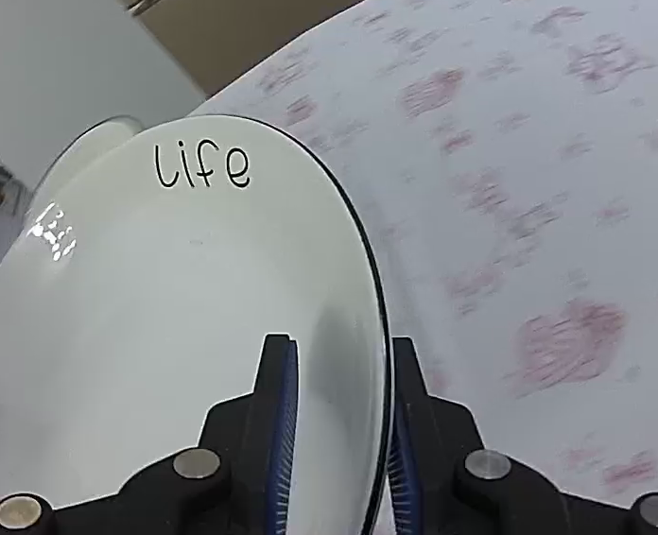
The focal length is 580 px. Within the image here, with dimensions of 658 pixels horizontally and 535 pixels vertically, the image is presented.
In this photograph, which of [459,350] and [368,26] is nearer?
[459,350]

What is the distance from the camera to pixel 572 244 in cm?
24.5

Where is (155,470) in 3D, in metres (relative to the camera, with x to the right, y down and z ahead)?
(-0.025, 0.031, 0.080)

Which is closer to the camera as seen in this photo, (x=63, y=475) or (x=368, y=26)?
(x=63, y=475)

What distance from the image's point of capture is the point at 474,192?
11.46 inches

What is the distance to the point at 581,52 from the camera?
0.303 meters

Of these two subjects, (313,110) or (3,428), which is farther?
(313,110)

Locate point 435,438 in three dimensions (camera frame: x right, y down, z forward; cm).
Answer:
(1.7, 2.7, 8.8)

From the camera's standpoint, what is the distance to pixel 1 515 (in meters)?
0.067

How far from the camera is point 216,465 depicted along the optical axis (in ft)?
0.265

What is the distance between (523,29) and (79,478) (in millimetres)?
349

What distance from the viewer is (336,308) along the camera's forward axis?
130mm

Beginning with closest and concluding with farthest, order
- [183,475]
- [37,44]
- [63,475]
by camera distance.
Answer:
[183,475] → [63,475] → [37,44]

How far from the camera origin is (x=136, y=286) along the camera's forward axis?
7.21 inches

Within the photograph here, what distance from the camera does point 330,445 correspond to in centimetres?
12.3

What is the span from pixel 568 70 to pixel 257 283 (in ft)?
0.802

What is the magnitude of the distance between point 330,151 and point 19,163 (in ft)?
5.530

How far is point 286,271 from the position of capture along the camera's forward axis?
0.145m

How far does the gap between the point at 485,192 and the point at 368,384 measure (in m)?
0.200

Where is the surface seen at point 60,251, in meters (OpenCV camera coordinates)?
(-0.098, -0.004, 0.197)

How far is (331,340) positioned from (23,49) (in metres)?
1.651

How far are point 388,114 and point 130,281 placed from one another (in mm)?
228

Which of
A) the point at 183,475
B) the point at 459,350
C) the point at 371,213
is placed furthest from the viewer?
the point at 371,213
